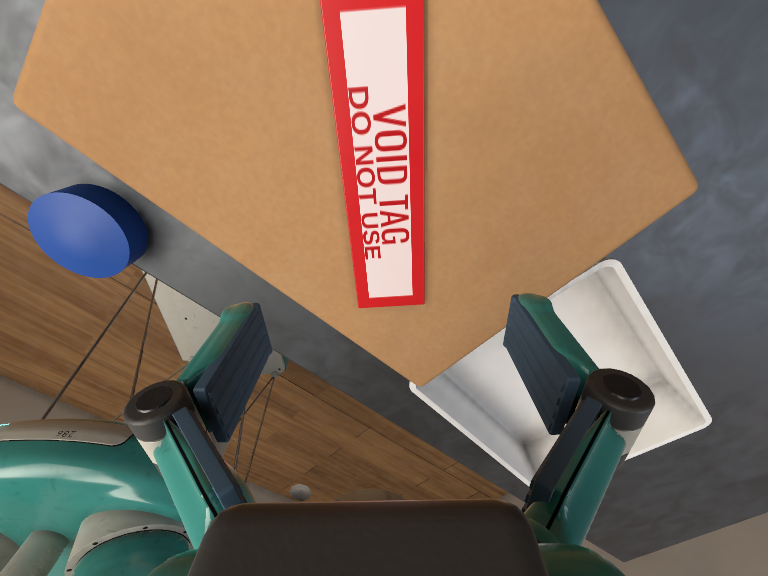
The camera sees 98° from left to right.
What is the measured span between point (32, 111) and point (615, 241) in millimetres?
434

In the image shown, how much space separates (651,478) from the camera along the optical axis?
2.280ft

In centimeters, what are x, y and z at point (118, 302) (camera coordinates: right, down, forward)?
(-103.0, 5.6, 130.6)

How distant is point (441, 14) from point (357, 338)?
0.254 m

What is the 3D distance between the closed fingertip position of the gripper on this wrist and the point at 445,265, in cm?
16.3

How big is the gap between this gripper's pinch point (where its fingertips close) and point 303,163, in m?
0.160

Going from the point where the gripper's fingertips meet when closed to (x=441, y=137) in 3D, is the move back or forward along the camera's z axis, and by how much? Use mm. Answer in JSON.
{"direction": "forward", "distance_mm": 99}

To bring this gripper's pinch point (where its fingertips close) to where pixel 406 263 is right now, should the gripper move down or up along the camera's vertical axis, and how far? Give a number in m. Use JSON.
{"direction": "up", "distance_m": 0.034}

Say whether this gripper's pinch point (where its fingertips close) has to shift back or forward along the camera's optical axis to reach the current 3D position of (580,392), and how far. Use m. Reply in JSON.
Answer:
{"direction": "back", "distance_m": 0.038}

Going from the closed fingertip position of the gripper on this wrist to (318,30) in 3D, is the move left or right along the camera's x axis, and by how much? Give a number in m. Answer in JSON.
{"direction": "left", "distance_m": 0.040}

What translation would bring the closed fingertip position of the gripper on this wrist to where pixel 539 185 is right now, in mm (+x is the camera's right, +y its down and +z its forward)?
(116, -91, 117)

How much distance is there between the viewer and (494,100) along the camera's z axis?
224 millimetres

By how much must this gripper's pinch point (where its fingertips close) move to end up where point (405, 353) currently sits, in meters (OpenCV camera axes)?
(0.021, 0.052, 0.201)

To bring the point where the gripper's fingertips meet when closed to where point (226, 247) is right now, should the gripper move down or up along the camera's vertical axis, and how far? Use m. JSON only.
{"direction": "up", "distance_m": 0.047}

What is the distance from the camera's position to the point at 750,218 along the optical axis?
406 millimetres

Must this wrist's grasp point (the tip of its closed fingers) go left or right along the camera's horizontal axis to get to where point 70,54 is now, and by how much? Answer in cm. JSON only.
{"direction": "left", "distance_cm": 19.4}

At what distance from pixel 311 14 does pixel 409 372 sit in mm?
300

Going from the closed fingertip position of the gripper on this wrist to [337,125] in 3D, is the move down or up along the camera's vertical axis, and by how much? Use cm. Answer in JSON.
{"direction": "up", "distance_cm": 12.3}

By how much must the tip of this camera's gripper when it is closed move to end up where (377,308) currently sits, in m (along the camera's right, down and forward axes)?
(-0.007, 0.005, 0.173)

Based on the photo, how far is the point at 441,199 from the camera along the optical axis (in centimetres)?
25.7
